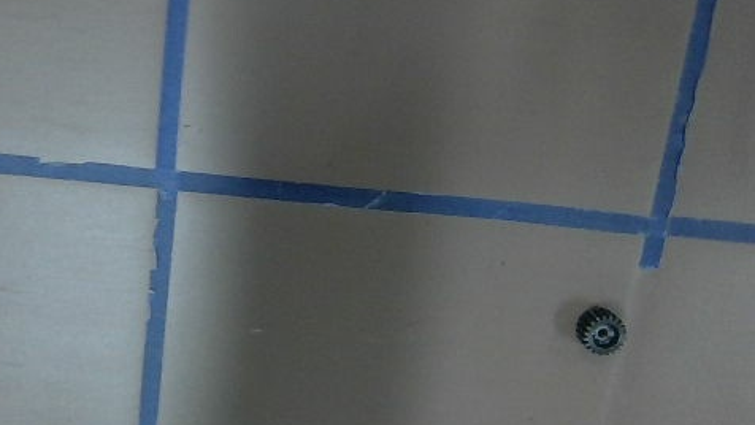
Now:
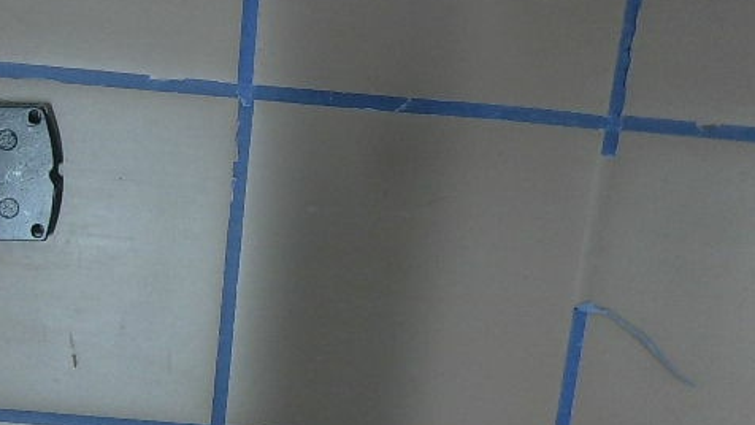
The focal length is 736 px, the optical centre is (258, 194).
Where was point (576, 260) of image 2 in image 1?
[601, 401]
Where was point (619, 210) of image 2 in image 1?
[660, 338]
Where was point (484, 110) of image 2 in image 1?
[484, 207]
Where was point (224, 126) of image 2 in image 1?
[138, 223]
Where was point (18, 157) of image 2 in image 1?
out of view
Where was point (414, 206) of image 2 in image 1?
[389, 330]
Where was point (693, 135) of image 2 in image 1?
out of view
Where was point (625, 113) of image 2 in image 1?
[674, 214]
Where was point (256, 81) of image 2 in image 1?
[180, 167]
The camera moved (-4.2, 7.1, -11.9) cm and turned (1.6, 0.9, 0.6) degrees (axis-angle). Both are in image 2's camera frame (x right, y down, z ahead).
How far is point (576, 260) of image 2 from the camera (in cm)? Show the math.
In image 1: (601, 401)
Lens distortion: small
Corrected for the turn = (601, 401) rotated by (-1.6, -0.9, -0.6) degrees = (592, 418)
Parallax in y = 418 - 260 = 158 px
Pixels from centre = 418 - 194 = 224 px
Depth = (focal length · move down - pixels from centre · move ahead) / parallax = (736 · 7.1 - 224 · (-11.9)) / 158 = (5225.6 - (-2665.6)) / 158 = 7891.2 / 158 = 49.9 cm
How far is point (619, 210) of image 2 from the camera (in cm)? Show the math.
In image 1: (660, 338)
Lens distortion: small
Corrected for the turn = (660, 338) rotated by (-1.6, -0.9, -0.6) degrees = (649, 354)
Parallax in y = 354 - 210 = 144 px
Pixels from centre = 354 - 194 = 160 px
Depth = (focal length · move down - pixels from centre · move ahead) / parallax = (736 · 7.1 - 160 · (-11.9)) / 144 = (5225.6 - (-1904)) / 144 = 7129.6 / 144 = 49.5 cm
